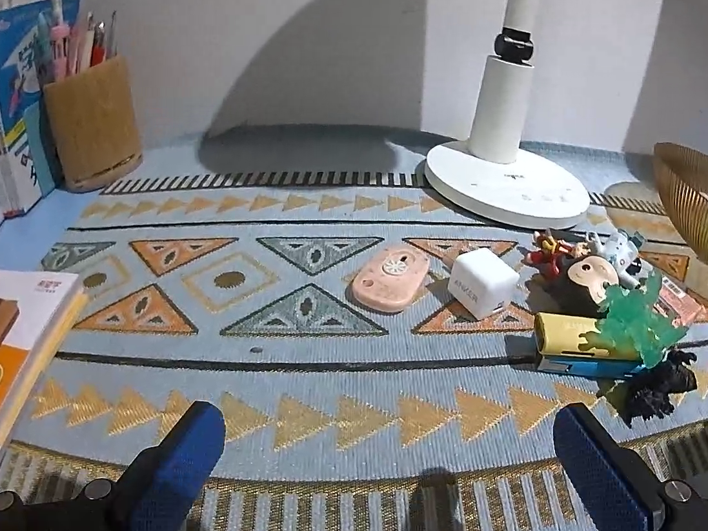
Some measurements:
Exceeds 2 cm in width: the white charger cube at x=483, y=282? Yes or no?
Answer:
Yes
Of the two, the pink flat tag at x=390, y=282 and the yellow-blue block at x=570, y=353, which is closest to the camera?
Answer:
I'd say the yellow-blue block.
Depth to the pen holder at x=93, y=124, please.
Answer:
The pen holder at x=93, y=124 sits about 27.5 cm away.
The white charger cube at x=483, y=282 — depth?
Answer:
Roughly 20.2 cm from the viewpoint.
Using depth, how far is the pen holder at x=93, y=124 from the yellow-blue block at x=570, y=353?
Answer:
I get 42.3 cm.
